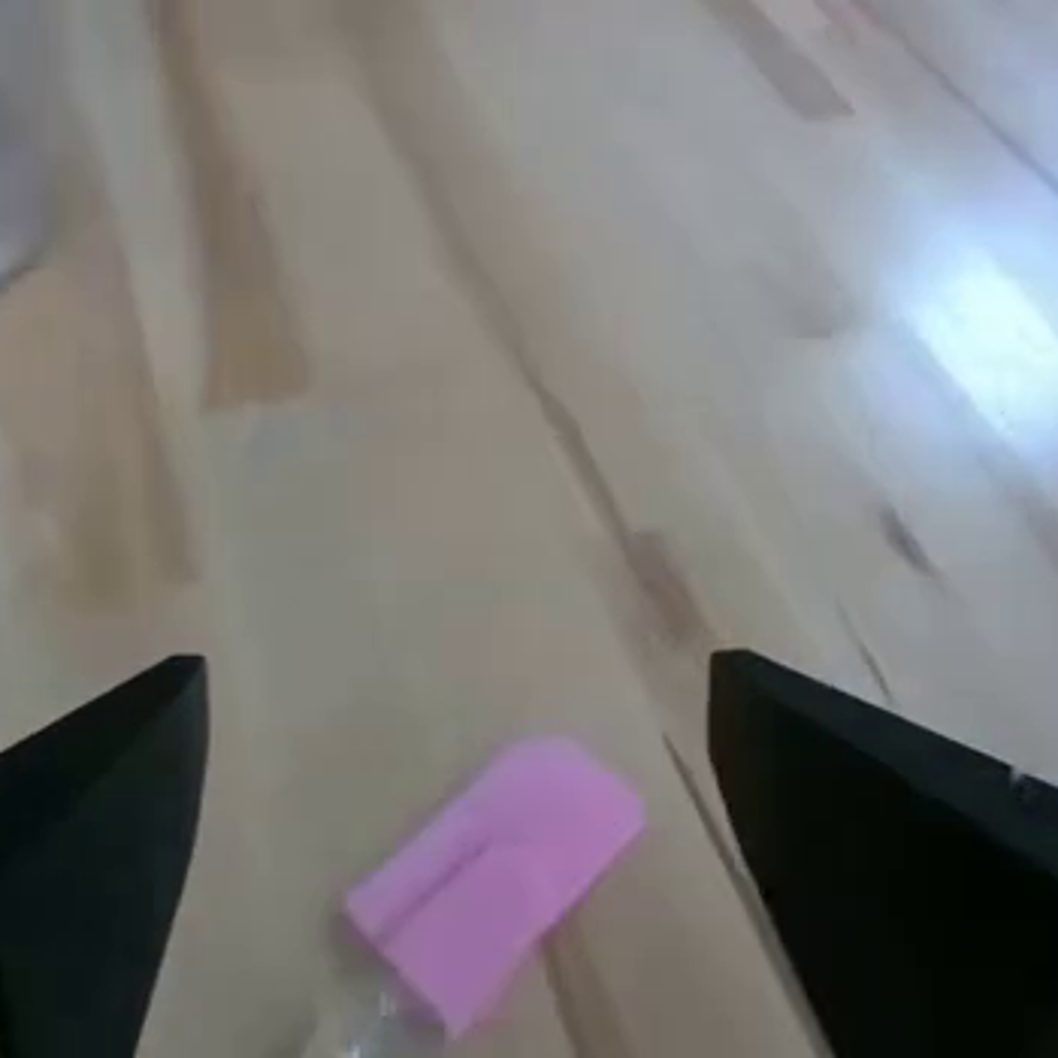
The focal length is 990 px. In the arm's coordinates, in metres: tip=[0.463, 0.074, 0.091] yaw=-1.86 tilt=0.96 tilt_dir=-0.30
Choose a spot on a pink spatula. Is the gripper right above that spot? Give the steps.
Pink spatula: at (494, 887)
Where the gripper would land: (439, 922)
Offset right in the picture ≈ 0.010 m
Offset up in the picture ≈ 0.007 m
Picture right, in the arm's axes = (cos(yaw), sin(yaw)) = (cos(-1.86), sin(-1.86)) = (-0.285, -0.958)
Picture up, in the arm's axes = (-sin(yaw), cos(yaw)) = (0.958, -0.285)
Move = offset right · picture right + offset up · picture up = 0.010 · (-0.285, -0.958) + 0.007 · (0.958, -0.285) = (0.004, -0.012) m
Goal = tip + move = (0.463, 0.074) + (0.004, -0.012) = (0.467, 0.062) m
Distance to move = √(0.004² + (-0.012)²) = 0.013 m
Lined up (within 0.02 m)? 0.013 < 0.02, so yes
